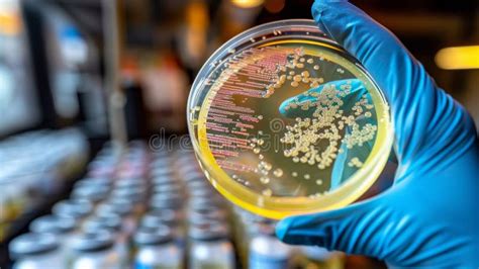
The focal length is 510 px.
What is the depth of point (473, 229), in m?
0.20
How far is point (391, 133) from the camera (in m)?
0.21
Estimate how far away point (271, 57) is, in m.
0.22
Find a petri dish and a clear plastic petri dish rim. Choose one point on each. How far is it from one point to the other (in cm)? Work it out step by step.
Petri dish: pixel (288, 120), depth ≈ 21.8 cm
Clear plastic petri dish rim: pixel (282, 201), depth ≈ 22.1 cm
Difference across the image ≈ 3.5 cm
Depth difference = 22.1 − 21.8 = 0.3 cm
Total distance = √(difference across the image² + depth difference²) = √(3.5² + 0.3²) = 3.5 cm
